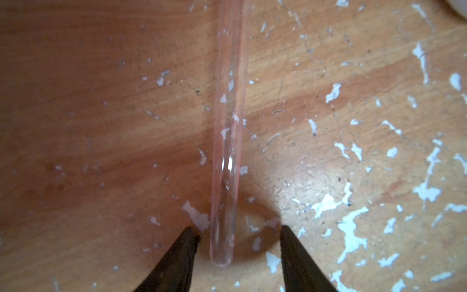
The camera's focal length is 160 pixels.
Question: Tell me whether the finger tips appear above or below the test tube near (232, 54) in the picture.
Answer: below

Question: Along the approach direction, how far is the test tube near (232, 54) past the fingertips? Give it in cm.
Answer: 3.3

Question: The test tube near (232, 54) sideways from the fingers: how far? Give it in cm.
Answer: 0.2 to the left

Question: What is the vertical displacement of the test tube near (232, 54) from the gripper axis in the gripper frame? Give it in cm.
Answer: 8.7 up

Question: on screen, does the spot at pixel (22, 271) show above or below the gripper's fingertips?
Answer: below

